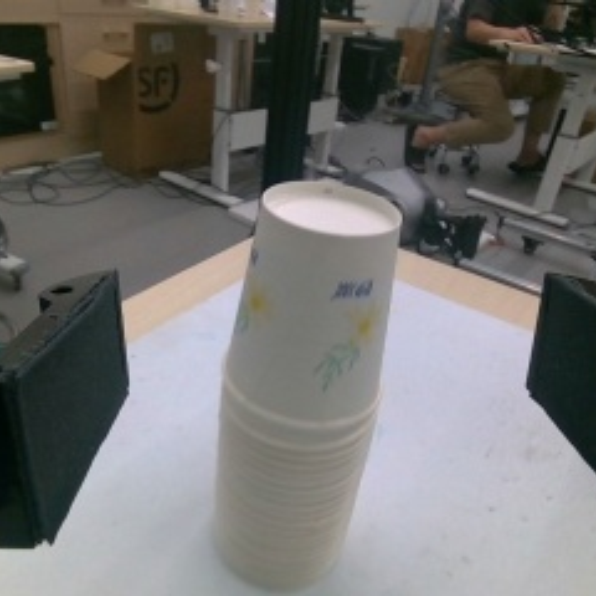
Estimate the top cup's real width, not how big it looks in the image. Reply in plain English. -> I'd put it at 5.5 centimetres.
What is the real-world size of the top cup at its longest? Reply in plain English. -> 9.4 centimetres end to end.
